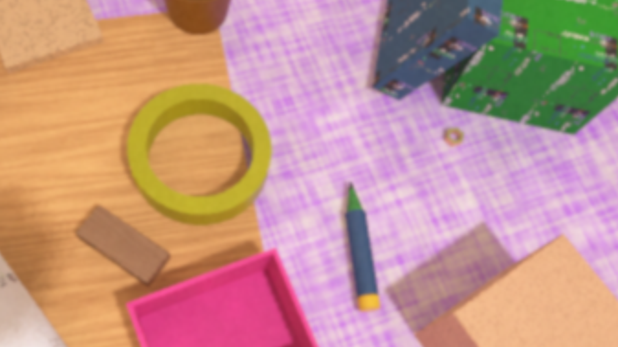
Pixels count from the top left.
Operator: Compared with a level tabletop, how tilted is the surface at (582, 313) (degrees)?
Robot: 0°
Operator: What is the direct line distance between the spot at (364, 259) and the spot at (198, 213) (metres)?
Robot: 0.119m
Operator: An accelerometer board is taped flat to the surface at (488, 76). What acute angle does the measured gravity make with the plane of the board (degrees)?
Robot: 0°
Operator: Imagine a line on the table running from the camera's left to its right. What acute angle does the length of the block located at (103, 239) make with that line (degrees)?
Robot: 33°
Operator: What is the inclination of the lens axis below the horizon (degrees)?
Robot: 65°
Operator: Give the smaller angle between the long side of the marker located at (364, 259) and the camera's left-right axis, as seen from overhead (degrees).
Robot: 83°
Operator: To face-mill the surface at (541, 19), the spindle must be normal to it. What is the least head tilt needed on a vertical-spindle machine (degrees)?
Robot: 0°
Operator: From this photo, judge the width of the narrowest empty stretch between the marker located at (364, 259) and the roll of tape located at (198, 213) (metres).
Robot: 0.060m
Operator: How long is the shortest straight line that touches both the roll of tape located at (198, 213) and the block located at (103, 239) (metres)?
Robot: 0.022m
